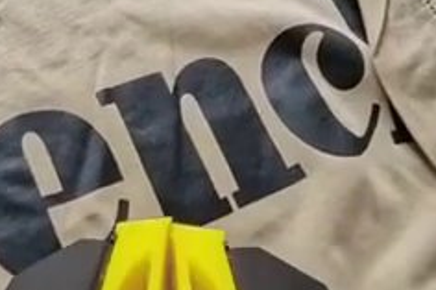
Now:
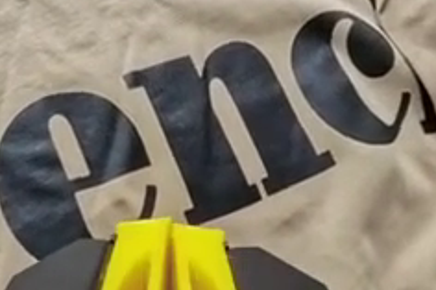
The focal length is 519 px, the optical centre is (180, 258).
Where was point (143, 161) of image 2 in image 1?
[115, 176]
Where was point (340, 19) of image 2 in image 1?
[311, 32]
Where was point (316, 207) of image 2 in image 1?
[288, 219]
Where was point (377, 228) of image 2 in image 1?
[348, 238]
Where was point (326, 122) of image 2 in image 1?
[296, 136]
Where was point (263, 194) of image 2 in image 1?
[234, 207]
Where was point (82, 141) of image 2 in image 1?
[54, 158]
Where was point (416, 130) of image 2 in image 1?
[386, 141]
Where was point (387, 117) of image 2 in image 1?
[357, 129]
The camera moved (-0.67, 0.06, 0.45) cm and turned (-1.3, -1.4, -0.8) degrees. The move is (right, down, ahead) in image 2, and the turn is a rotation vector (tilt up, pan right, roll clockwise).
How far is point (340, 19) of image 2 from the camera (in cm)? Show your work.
Match in image 1: (311, 32)
Lens distortion: too large to triangulate
Estimated depth ≈ 25.0 cm
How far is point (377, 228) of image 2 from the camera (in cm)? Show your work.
Match in image 1: (348, 238)
Lens distortion: too large to triangulate
Estimated depth ≈ 23.5 cm
